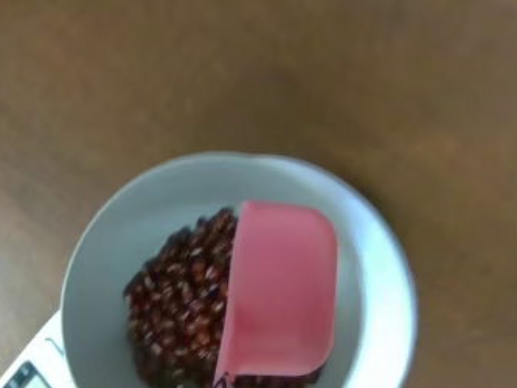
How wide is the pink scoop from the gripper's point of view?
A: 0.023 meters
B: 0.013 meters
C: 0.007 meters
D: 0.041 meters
A: 0.023 meters
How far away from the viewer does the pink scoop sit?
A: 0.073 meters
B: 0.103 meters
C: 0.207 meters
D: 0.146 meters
B: 0.103 meters
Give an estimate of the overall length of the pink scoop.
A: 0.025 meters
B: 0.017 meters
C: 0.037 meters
C: 0.037 meters
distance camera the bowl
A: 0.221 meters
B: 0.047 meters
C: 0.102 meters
A: 0.221 meters
